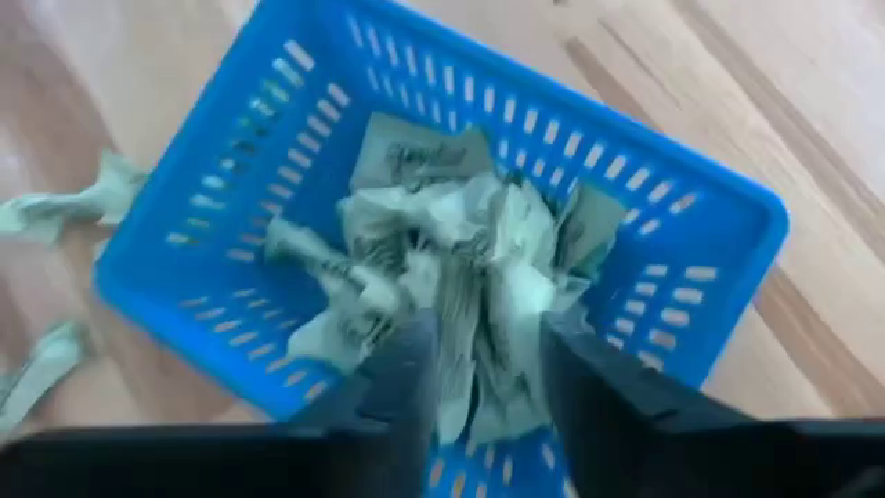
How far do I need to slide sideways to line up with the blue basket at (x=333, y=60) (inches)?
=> 2.0 inches to the left
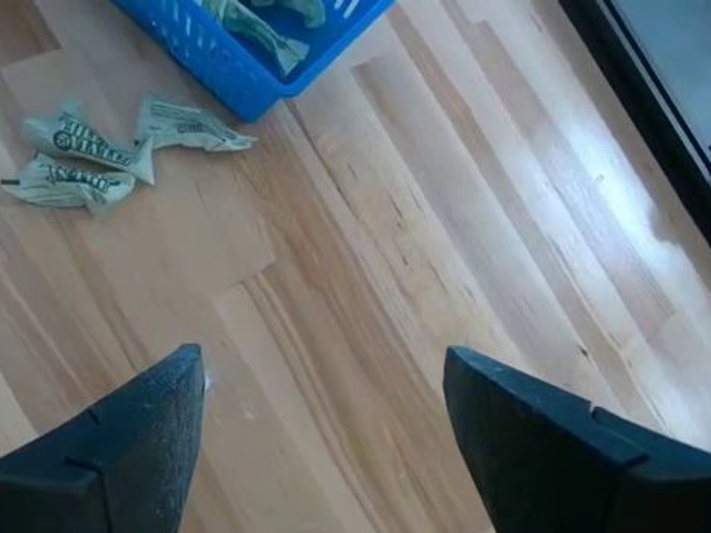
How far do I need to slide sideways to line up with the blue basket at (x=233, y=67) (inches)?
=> 1.3 inches to the left
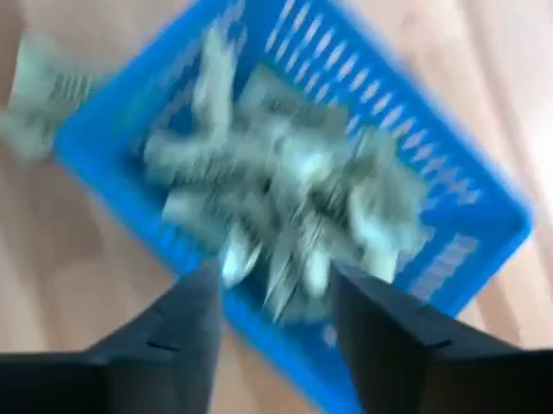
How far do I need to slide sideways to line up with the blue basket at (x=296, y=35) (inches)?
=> 0.5 inches to the right
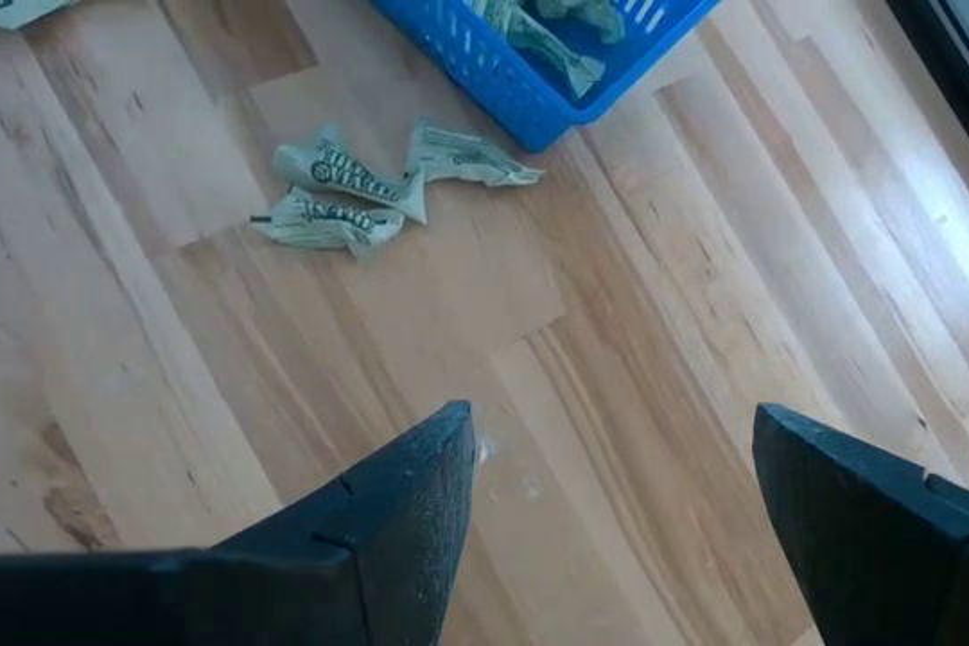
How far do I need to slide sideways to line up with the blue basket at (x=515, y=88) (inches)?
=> 1.2 inches to the left
